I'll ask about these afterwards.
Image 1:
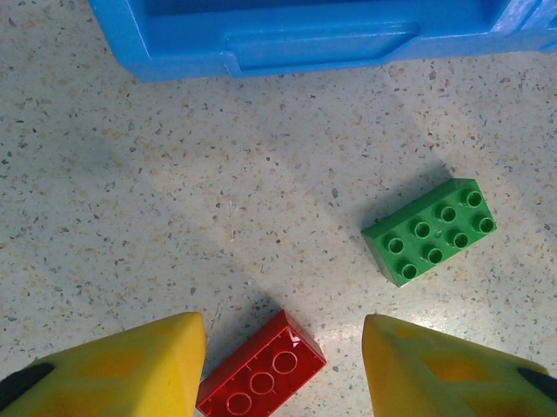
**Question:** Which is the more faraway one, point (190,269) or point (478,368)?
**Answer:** Probably point (190,269).

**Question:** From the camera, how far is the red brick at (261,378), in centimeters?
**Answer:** 17.5 cm, roughly.

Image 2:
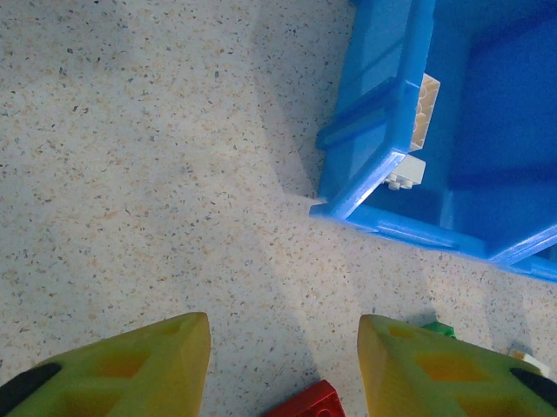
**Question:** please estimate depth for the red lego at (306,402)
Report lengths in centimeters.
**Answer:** Somewhere near 25.1 cm.

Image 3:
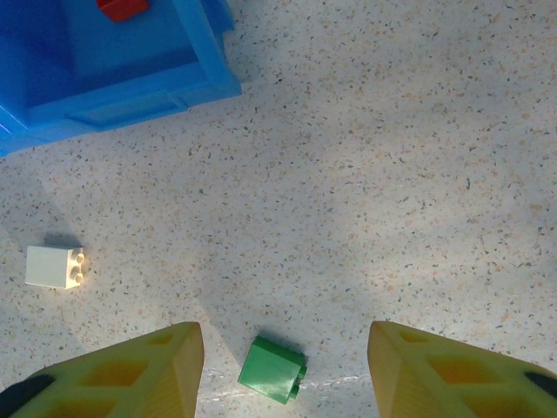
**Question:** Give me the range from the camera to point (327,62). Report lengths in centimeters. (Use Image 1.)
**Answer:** The camera is 15.1 cm from point (327,62).

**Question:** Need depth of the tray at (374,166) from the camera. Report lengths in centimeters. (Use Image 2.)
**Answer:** The tray at (374,166) sits about 18.3 cm away.

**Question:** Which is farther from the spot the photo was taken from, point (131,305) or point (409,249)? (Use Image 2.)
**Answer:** I think point (409,249).

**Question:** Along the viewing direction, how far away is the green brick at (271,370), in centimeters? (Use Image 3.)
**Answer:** The green brick at (271,370) sits about 23.9 cm away.

